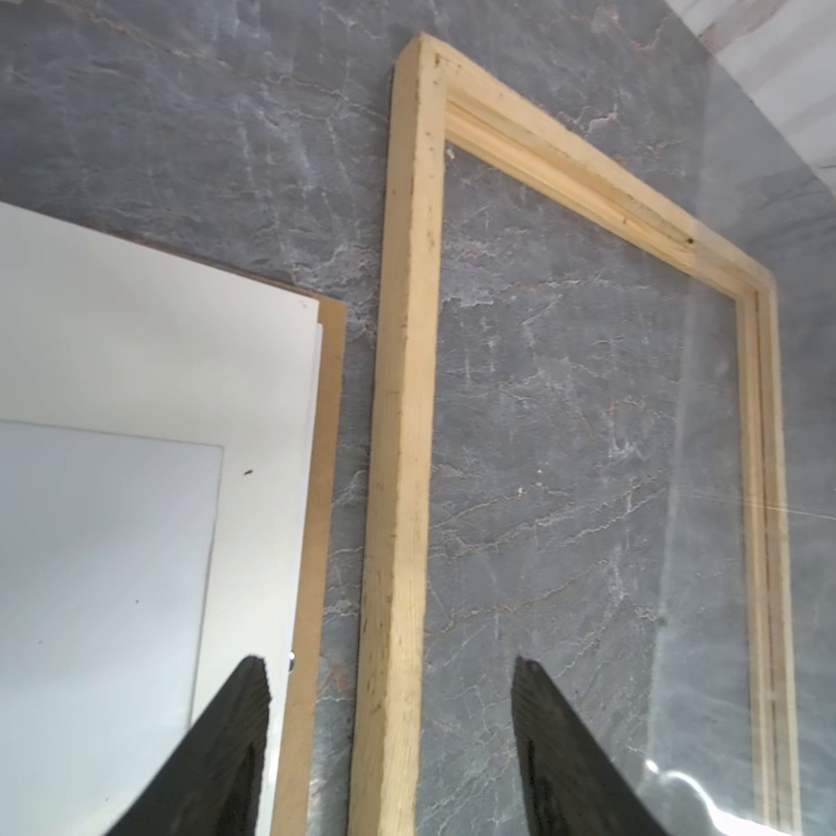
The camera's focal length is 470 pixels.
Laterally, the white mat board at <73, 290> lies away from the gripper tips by 0.085 m left.
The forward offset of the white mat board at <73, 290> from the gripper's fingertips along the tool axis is 0.065 m.
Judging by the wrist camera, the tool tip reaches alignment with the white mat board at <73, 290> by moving up.
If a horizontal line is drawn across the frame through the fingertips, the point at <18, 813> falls below it.
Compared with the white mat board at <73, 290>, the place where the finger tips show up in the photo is lower.
